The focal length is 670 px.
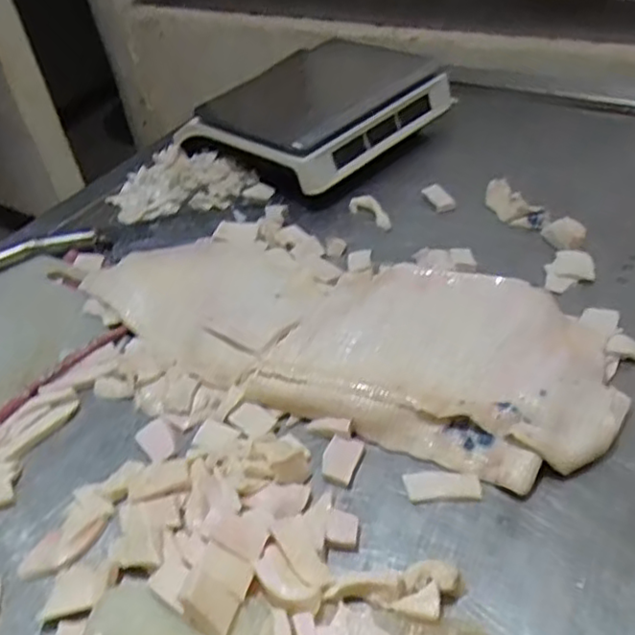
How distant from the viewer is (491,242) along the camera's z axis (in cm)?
84.3

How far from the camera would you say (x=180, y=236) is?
2.896ft

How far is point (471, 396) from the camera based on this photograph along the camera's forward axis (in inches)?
23.85

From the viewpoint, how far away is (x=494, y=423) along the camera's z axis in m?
0.582

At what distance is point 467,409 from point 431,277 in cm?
14.6

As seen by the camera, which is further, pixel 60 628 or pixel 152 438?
pixel 152 438

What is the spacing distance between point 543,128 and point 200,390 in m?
0.687

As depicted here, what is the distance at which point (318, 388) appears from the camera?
0.628 meters

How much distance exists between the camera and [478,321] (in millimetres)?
647

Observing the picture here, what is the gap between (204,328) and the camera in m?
0.716

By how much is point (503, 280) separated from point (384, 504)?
249 mm

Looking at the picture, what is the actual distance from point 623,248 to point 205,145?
1.960 feet

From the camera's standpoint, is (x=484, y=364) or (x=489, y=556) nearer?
(x=489, y=556)

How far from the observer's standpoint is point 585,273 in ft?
2.458

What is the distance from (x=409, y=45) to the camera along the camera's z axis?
1602 millimetres

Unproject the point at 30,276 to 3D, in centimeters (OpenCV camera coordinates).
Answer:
(-36.9, -5.2, 85.7)

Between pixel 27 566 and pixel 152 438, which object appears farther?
pixel 152 438

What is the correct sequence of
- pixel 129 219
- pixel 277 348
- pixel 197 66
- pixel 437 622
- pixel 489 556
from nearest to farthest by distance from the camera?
pixel 437 622 → pixel 489 556 → pixel 277 348 → pixel 129 219 → pixel 197 66

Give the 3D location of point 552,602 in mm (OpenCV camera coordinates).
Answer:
(173, 211, 494)

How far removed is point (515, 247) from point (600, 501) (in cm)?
36.1

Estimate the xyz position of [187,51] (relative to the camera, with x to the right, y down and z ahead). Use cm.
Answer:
(-37.1, -76.0, 190.8)

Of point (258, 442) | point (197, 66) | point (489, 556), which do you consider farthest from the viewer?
point (197, 66)

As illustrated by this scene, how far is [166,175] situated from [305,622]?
72.3 centimetres
